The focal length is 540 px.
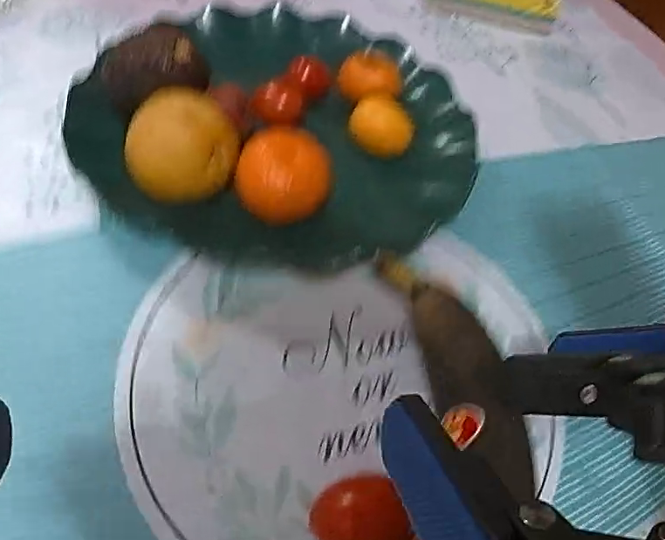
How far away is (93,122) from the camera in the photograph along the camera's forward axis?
0.273 metres

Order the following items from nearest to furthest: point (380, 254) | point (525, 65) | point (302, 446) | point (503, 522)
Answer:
point (503, 522)
point (302, 446)
point (380, 254)
point (525, 65)

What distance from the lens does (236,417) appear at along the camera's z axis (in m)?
0.208

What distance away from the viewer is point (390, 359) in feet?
0.777

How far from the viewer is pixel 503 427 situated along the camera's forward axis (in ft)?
0.617

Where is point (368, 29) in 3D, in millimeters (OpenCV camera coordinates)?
(39, -199, 419)

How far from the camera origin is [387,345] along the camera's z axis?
0.791ft

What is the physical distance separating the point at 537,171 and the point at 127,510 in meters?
0.309

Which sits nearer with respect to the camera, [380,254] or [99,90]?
[380,254]

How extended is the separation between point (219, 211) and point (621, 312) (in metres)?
0.233

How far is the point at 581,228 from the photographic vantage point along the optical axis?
1.026 feet

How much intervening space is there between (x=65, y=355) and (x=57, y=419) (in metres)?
0.030

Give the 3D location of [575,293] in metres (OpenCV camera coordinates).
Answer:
(0.139, 0.013, 0.280)

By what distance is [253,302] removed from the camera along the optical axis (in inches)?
9.53

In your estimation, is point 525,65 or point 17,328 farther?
point 525,65

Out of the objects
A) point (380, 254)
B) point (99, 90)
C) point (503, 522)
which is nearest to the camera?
point (503, 522)

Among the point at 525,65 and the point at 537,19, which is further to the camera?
the point at 537,19

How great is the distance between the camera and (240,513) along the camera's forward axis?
0.185 meters

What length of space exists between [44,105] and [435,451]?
32.8 cm

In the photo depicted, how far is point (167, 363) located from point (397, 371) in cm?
10.0

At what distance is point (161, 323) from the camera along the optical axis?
22.7 cm

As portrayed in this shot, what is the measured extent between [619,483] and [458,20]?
40.9 cm

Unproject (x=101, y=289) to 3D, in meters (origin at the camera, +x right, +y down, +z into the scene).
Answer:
(-0.106, 0.009, 0.231)
